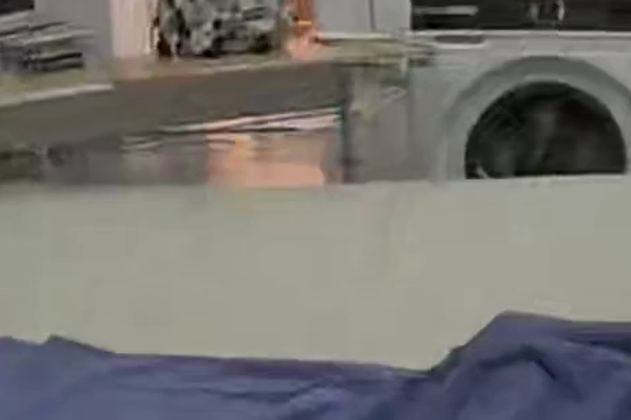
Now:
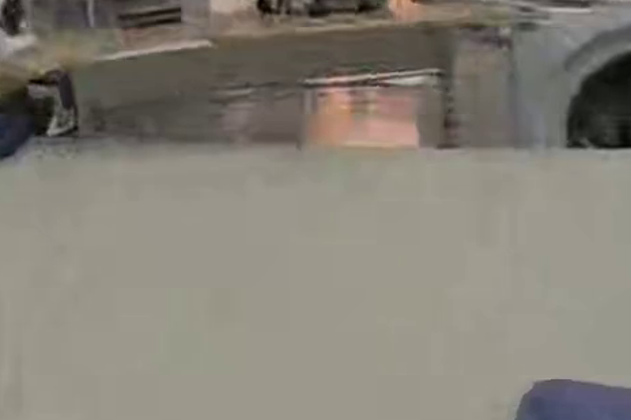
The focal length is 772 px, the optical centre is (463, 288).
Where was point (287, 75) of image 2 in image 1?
[190, 117]
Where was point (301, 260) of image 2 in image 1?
[203, 292]
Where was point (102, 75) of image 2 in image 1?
[7, 119]
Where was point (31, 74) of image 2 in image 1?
out of view
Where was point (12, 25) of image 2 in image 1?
out of view
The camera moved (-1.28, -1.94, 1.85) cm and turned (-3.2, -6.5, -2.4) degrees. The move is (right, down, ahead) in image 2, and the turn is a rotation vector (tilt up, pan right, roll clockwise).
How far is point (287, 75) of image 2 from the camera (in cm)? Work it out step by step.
Match in image 1: (190, 117)
Lens distortion: too large to triangulate
Depth ≈ 129.3 cm
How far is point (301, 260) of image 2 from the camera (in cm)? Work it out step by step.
Match in image 1: (203, 292)
Lens distortion: too large to triangulate
Depth ≈ 73.2 cm
